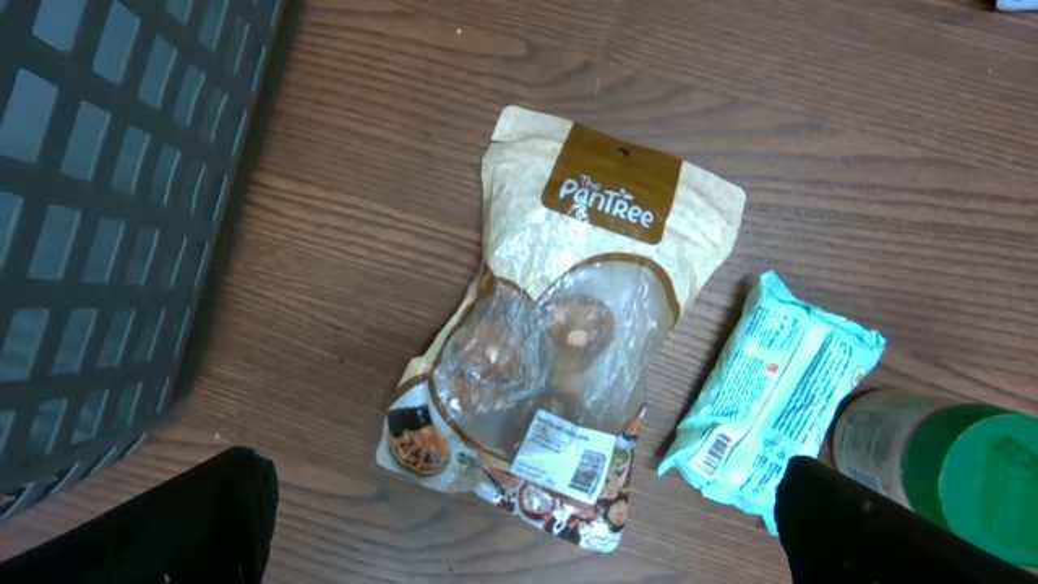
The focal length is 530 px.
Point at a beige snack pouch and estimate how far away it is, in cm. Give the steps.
Location: (610, 219)
Edge pixels: (491, 504), (629, 145)
Span in pixels = √((629 - 491)² + (504 - 145)²) = 385 px
Real span ≈ 21.7 cm
Depth = focal length × real span / span in pixels = 530 × 21.7 / 385 = 29.9 cm
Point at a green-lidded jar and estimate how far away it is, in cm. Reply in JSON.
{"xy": [935, 451], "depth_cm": 23.0}
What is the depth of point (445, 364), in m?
0.286
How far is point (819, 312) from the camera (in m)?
0.284
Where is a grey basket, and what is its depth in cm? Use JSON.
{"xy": [135, 73], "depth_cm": 19.0}
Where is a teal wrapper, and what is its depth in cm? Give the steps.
Location: (802, 354)
Edge pixels: (714, 499), (824, 310)
Span in pixels = √((824 - 714)² + (499 - 310)²) = 219 px
Real span ≈ 12.1 cm
Depth = focal length × real span / span in pixels = 530 × 12.1 / 219 = 29.3 cm
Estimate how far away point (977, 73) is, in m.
0.320
